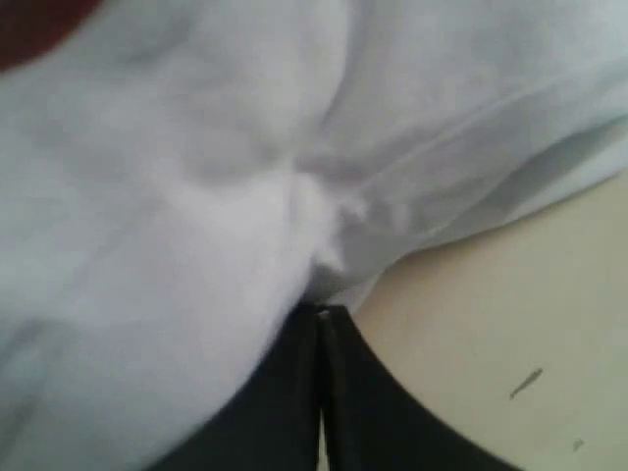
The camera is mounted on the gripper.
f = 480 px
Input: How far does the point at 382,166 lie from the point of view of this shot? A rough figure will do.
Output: 11 centimeters
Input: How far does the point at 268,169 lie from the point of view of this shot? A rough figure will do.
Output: 11 centimeters
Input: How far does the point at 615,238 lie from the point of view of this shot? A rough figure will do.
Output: 16 centimeters
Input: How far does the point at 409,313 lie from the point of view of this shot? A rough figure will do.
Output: 14 centimeters
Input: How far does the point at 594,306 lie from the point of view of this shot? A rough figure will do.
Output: 16 centimeters
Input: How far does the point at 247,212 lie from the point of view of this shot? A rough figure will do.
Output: 10 centimeters
